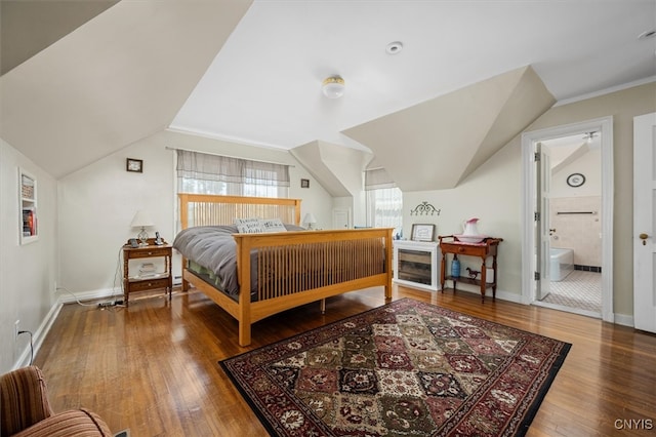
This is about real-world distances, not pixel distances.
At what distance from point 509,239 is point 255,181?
4.04 m

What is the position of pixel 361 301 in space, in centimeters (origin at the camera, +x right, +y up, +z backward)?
(43, -105, -337)

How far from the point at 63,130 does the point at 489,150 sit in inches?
168

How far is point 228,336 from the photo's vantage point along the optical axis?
235cm

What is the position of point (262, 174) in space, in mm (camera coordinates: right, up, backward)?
(-1216, 814, -4922)

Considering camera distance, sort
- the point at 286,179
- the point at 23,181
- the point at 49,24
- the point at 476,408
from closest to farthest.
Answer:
the point at 49,24 < the point at 476,408 < the point at 23,181 < the point at 286,179

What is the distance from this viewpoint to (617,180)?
8.59 feet

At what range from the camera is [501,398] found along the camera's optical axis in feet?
5.07

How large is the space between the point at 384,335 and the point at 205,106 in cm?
325

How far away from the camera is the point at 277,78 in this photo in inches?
99.6

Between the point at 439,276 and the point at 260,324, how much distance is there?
2607mm

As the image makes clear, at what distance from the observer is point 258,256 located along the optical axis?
2342 mm

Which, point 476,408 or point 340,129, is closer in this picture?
point 476,408

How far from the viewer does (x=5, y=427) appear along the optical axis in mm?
809

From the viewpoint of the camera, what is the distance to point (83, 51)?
1.35 meters

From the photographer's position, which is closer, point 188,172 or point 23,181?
point 23,181

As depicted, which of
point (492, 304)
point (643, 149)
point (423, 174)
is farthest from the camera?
point (423, 174)

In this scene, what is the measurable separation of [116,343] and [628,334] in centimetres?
449

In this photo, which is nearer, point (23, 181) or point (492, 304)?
point (23, 181)

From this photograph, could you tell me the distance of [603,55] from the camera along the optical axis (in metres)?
2.15

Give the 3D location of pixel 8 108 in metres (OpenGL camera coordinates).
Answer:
(-1.70, 0.59, -1.40)

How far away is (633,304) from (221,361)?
372 centimetres

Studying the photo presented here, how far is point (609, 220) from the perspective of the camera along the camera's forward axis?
266 centimetres
